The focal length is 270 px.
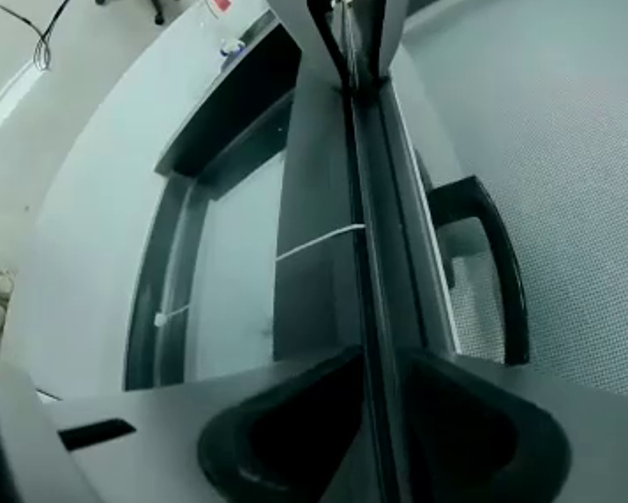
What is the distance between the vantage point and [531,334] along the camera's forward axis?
134mm

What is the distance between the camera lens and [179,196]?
80.7 cm

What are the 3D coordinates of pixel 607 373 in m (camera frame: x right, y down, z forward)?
(0.167, 0.083, 0.094)

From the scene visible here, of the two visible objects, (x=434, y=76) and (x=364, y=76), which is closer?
(x=364, y=76)

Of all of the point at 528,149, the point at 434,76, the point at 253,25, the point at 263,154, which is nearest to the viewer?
the point at 528,149

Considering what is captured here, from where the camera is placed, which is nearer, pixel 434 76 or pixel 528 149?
pixel 528 149

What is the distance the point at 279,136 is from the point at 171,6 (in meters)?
1.60

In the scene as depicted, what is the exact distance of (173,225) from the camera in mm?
786

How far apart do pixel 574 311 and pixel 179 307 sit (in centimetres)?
83.3

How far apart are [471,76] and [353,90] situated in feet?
0.52

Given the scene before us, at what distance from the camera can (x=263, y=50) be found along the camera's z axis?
17.33 inches

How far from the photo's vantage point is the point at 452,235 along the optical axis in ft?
0.57

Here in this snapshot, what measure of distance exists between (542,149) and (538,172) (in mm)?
22

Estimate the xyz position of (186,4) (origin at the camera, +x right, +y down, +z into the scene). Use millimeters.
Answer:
(-910, -1473, 1262)

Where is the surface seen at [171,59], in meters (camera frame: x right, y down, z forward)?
(-0.564, -0.672, 0.826)

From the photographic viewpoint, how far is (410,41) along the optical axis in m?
0.31

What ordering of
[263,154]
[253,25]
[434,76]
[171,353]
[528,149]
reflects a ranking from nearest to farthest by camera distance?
[528,149] → [434,76] → [263,154] → [171,353] → [253,25]

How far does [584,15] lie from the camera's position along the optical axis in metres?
0.12

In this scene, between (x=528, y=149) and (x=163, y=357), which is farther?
(x=163, y=357)

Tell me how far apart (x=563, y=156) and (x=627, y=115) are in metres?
0.07

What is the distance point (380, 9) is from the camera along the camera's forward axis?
0.462ft

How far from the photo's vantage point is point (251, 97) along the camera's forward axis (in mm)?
537

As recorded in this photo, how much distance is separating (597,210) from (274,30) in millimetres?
550
